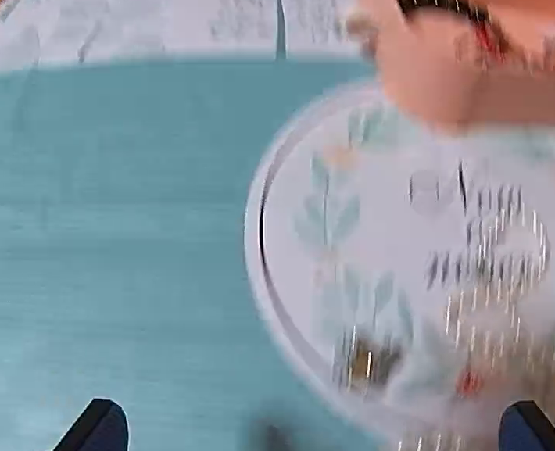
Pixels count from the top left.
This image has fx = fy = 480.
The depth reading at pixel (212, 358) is 18 cm.
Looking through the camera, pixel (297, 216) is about 21 cm away.
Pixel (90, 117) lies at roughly 25 cm from the camera.
